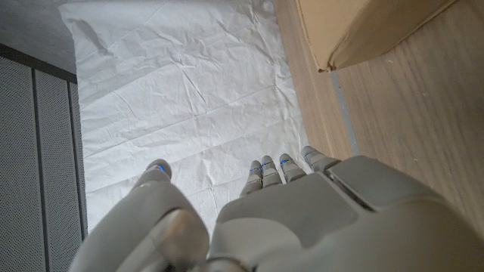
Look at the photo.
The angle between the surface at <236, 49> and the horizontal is 89 deg.
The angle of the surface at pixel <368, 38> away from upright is 1 deg.
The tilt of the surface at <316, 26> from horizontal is 3 deg.
